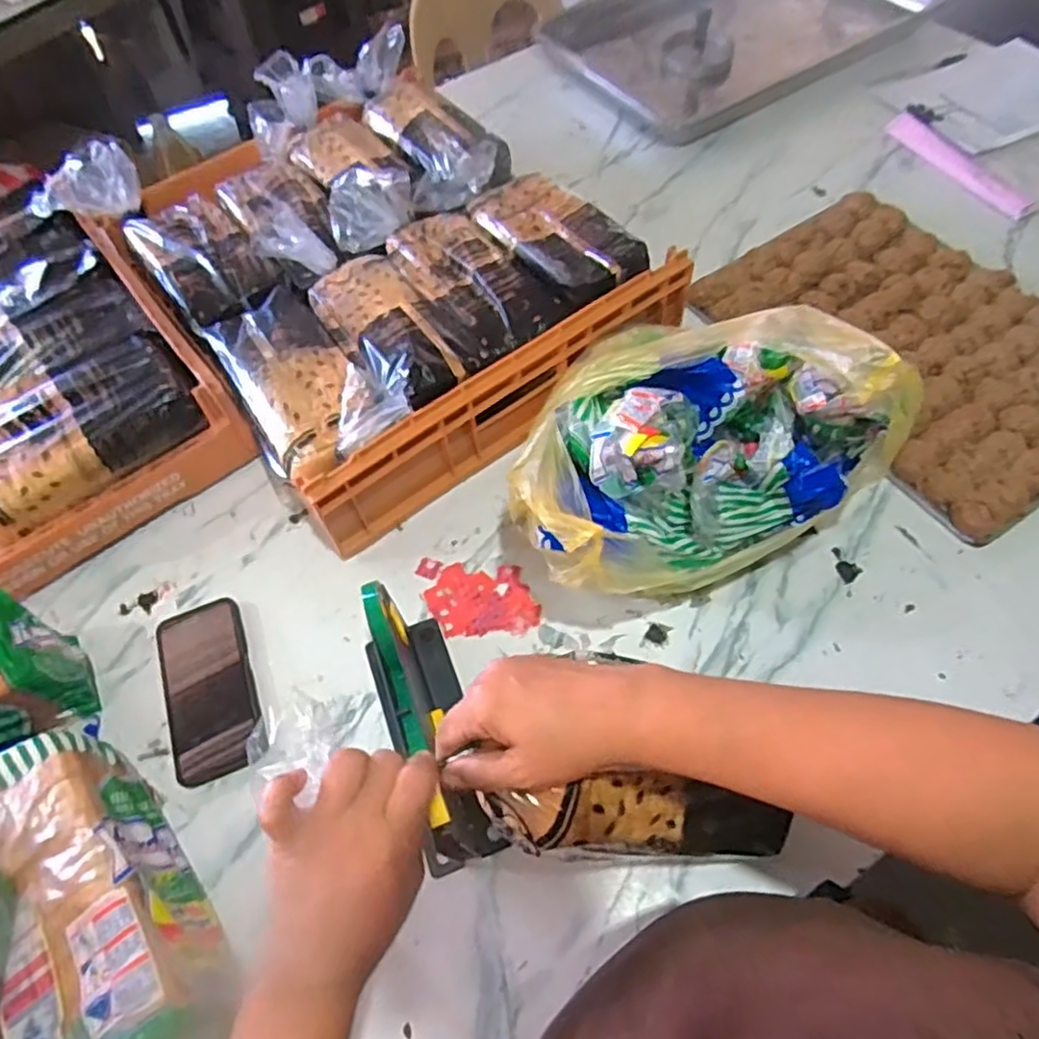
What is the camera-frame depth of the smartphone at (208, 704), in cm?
65.1
